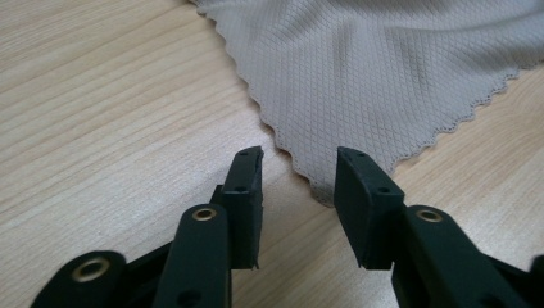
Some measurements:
the cloth @ (385, 77) distance from viewpoint ... 14.2cm
depth reading for the spot at pixel (222, 23) ... 15.3cm
the spot at pixel (60, 190) or the spot at pixel (108, 37) nearer camera ... The spot at pixel (60, 190)
nearer to lens (the spot at pixel (326, 241) / the spot at pixel (72, 59)) ... The spot at pixel (326, 241)
the spot at pixel (119, 146) distance from viewpoint ... 11.9cm
the spot at pixel (113, 155) distance to camera ... 11.7cm
